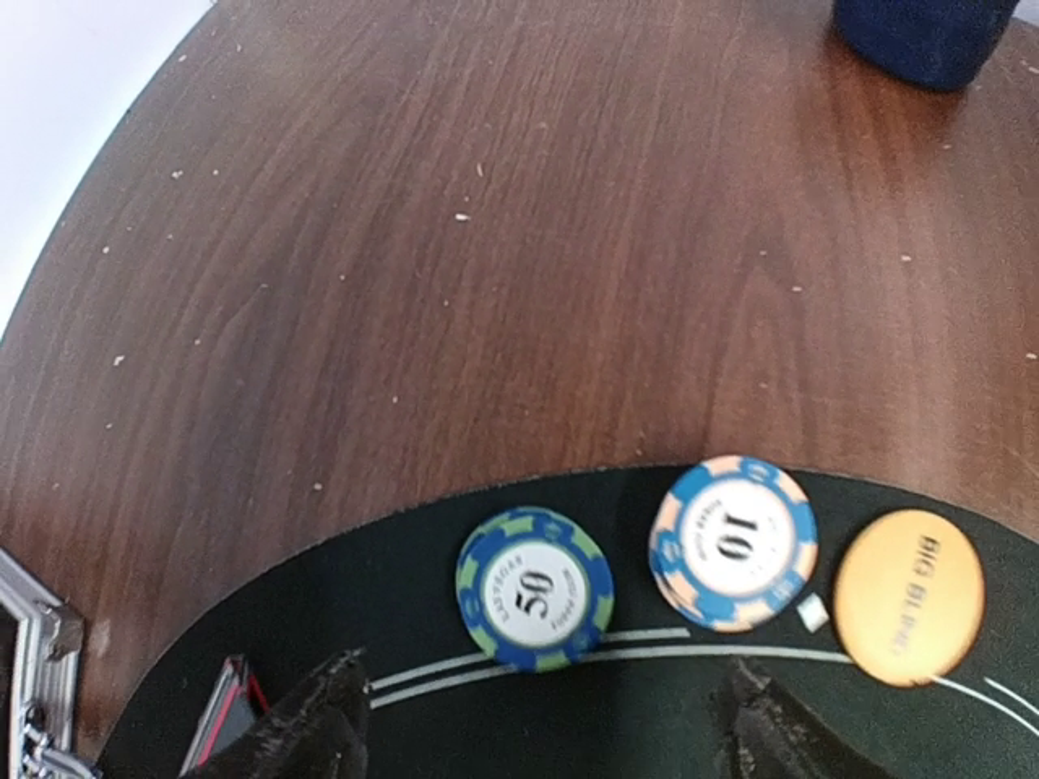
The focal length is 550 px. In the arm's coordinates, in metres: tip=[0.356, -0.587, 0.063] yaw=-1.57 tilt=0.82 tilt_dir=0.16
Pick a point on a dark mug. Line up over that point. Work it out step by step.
Dark mug: at (932, 44)
Going straight down, the gripper lands at: (563, 669)
Error right in the image: about 0.172 m
Error up in the image: about 0.220 m
Image right, in the arm's axes = (cos(yaw), sin(yaw)) = (cos(-1.57), sin(-1.57)) = (0.001, -1.000)
Image up, in the arm's axes = (-sin(yaw), cos(yaw)) = (1.000, 0.001)
Move = error right * image right + error up * image up = 0.172 * (0.001, -1.000) + 0.220 * (1.000, 0.001) = (0.220, -0.172) m
Target = tip + move = (0.356, -0.587) + (0.220, -0.172) = (0.576, -0.759) m
Distance to move = sqrt(0.220^2 + (-0.172)^2) = 0.279 m
Lined up before the move (within 0.02 m)? 0.279 >= 0.02, so no
